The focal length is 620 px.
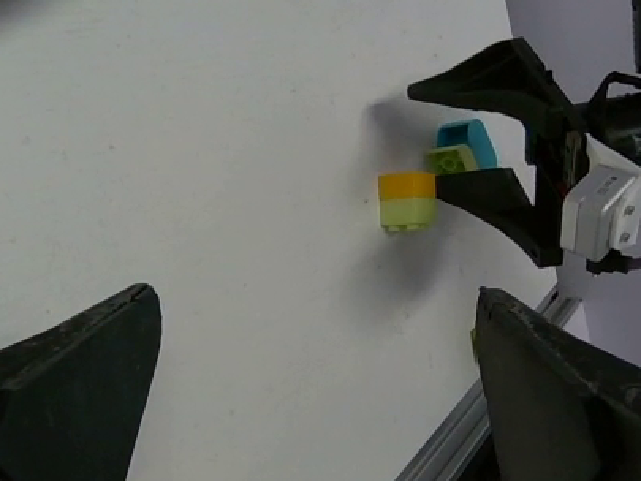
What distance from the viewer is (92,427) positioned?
110 mm

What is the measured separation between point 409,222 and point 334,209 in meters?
0.070

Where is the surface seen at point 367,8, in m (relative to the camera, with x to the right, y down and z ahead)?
(0.037, -0.179, 0.476)

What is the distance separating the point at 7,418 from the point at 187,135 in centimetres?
27.0

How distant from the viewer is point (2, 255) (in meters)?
0.262

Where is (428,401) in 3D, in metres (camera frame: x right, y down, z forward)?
(0.090, 0.134, 0.517)

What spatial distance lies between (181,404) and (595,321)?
26.00 inches

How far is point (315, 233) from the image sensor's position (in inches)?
16.42

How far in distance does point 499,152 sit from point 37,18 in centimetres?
48.8

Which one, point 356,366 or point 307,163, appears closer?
point 307,163

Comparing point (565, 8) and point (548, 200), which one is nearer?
point (548, 200)

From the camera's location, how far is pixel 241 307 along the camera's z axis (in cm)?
36.3

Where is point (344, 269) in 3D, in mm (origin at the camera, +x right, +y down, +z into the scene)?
(17, 20, 439)

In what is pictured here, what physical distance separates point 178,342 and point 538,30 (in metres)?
0.608

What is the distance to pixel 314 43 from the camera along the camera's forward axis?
0.424 meters

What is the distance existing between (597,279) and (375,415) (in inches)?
18.55

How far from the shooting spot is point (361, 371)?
448mm

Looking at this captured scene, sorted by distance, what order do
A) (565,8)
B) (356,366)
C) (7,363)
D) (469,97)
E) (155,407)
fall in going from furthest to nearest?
(565,8), (356,366), (469,97), (155,407), (7,363)

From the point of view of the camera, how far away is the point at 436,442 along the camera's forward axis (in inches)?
20.60

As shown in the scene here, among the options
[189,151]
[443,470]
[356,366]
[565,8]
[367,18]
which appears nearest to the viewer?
[189,151]

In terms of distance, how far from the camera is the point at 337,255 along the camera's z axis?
17.04 inches

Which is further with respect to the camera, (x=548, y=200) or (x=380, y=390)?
(x=380, y=390)

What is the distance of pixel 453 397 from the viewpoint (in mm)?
549
